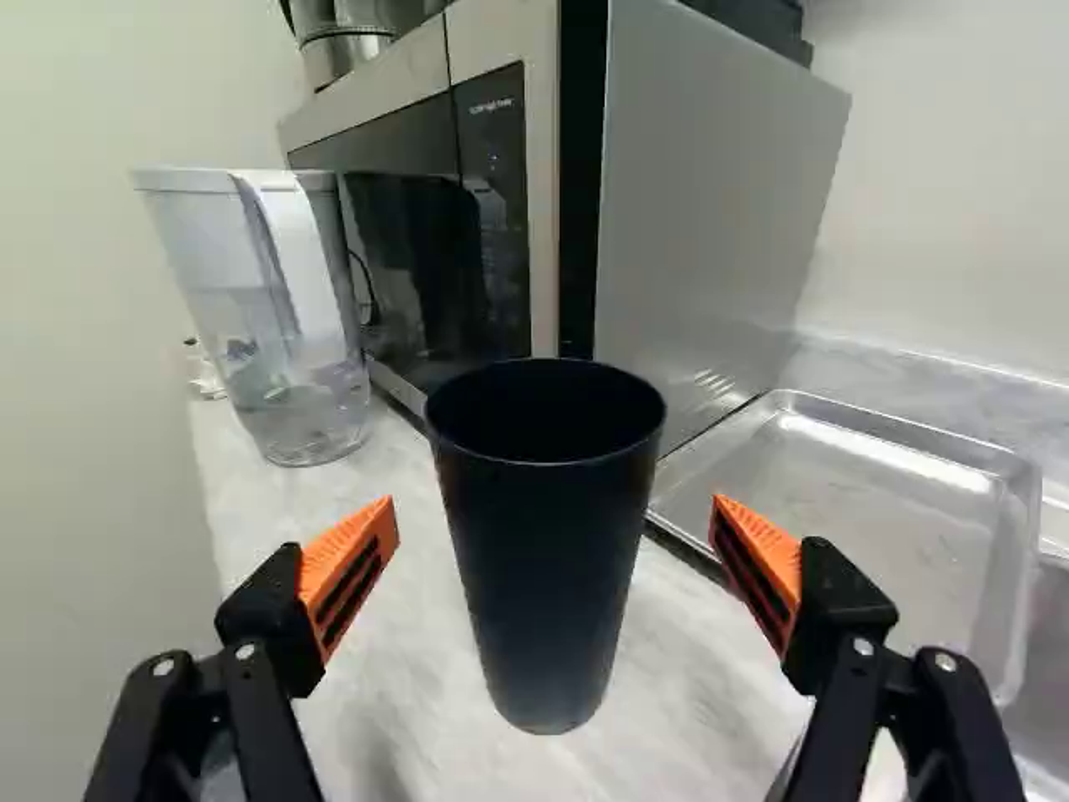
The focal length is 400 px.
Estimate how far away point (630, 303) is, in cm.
24.2
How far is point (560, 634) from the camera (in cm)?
15.0
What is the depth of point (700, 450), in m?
0.380
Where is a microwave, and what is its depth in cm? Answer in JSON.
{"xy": [702, 216], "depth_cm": 26.0}
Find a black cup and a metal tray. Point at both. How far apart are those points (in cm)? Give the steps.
Black cup: at (545, 568), depth ≈ 13.1 cm
Metal tray: at (869, 485), depth ≈ 35.5 cm
Gap in the image plane ≈ 29.2 cm
Depth gap = 35.5 - 13.1 = 22.4 cm
Straight-line distance = √(gap in the image plane² + depth gap²) = √(29.2² + 22.4²) = 36.8 cm
